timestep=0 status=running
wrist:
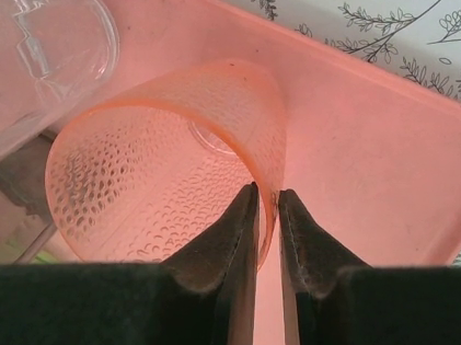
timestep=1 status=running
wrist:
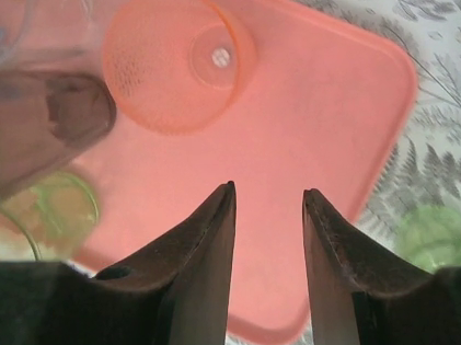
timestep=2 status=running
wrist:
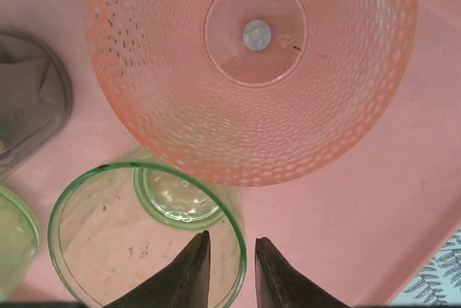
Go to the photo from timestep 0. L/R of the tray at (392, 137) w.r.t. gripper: right
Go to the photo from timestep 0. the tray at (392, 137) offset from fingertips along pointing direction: 0.061 meters
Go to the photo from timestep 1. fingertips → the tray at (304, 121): 0.176 meters
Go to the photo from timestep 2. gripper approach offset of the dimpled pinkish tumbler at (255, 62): 0.085 meters
